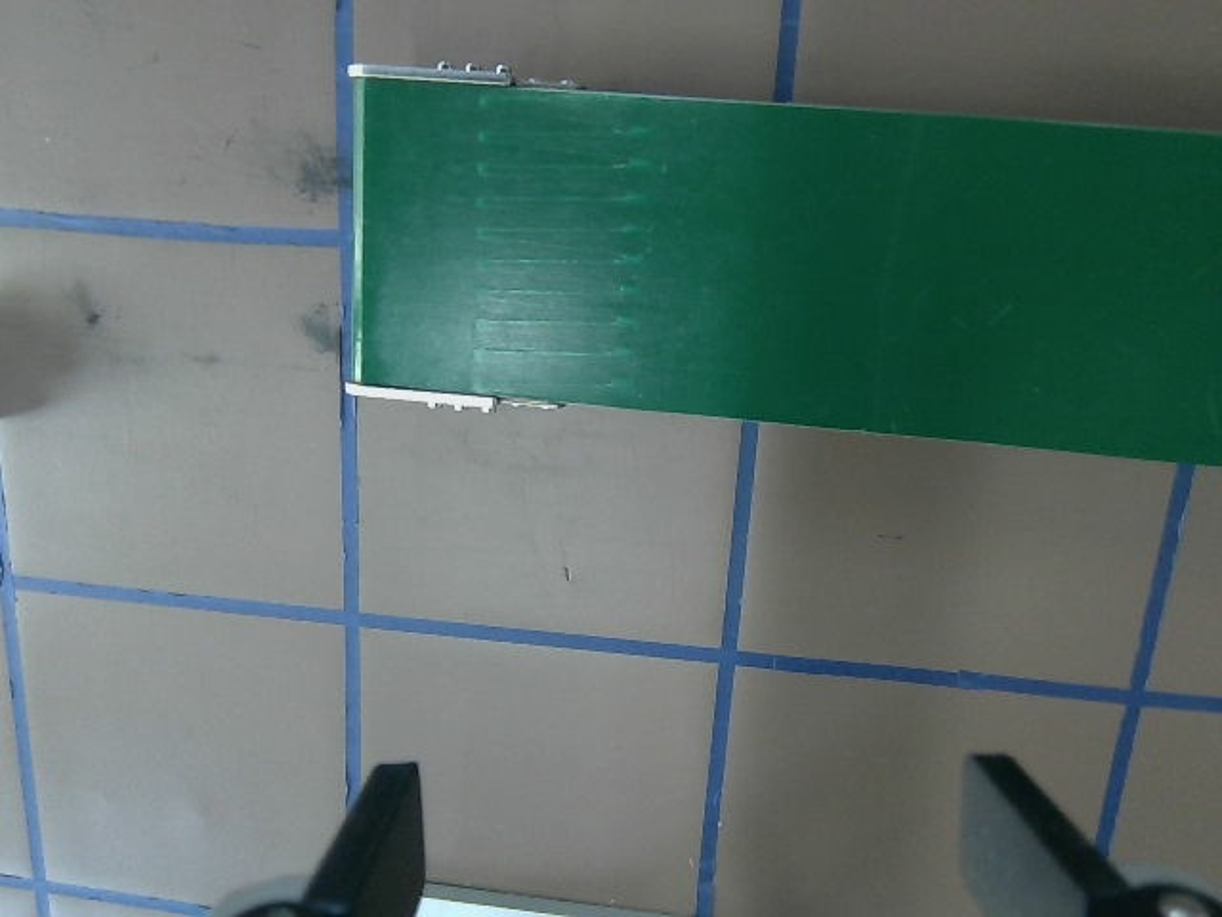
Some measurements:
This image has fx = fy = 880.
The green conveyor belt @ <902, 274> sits 419 millimetres from the camera.
